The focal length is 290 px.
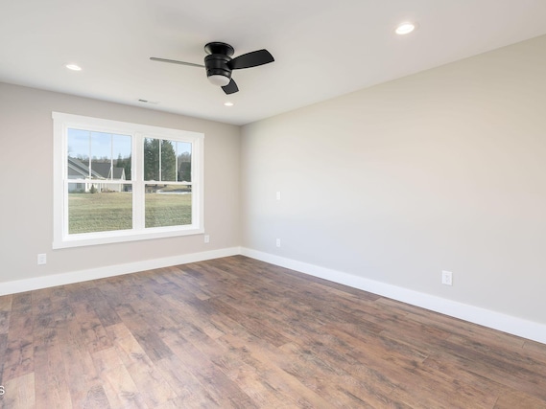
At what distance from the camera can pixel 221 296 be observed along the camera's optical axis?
3.35 meters

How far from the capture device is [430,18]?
2124mm

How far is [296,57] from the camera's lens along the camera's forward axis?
2696 millimetres

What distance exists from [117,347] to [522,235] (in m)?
3.49

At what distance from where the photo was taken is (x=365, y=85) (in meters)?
3.45

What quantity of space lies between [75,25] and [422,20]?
8.51 feet

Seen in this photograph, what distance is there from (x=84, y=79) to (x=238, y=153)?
9.16ft

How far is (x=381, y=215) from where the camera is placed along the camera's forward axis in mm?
3466

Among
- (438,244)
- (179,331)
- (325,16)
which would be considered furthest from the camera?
(438,244)

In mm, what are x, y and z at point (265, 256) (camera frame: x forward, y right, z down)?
(5006, -144, 904)

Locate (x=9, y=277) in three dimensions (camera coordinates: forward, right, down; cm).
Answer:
(328, -314, 87)

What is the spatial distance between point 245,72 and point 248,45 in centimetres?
50

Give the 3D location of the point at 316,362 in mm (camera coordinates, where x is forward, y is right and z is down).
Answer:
(2102, 309, 1151)

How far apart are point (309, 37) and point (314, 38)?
1.8 inches

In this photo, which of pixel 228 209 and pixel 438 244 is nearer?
pixel 438 244

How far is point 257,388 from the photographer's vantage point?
1.81m

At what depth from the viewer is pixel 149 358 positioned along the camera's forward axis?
6.84ft

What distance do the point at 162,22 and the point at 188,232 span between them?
3.36 metres

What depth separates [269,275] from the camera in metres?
4.19

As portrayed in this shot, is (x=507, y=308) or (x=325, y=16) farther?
(x=507, y=308)

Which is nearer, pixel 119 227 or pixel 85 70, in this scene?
pixel 85 70

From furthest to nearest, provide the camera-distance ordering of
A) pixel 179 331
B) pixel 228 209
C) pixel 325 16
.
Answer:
pixel 228 209
pixel 179 331
pixel 325 16

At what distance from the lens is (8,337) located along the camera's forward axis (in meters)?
2.32
